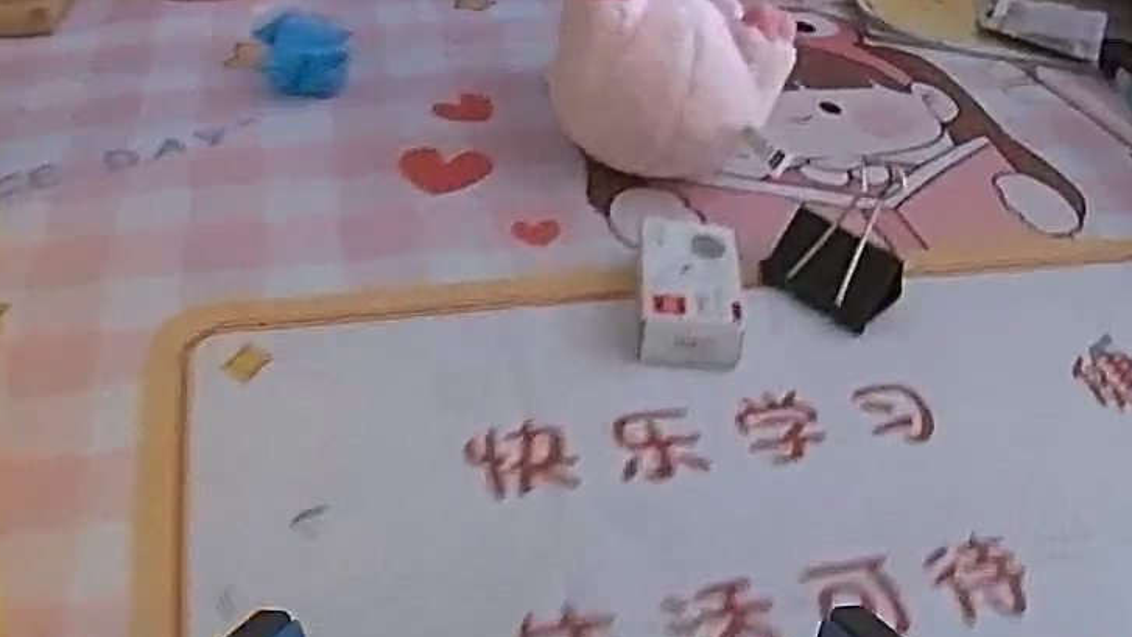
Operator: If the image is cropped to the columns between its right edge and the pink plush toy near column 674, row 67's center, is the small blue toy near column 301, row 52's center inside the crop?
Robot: no
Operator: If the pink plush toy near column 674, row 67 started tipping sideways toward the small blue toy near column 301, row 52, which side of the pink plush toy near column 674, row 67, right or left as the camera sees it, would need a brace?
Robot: left
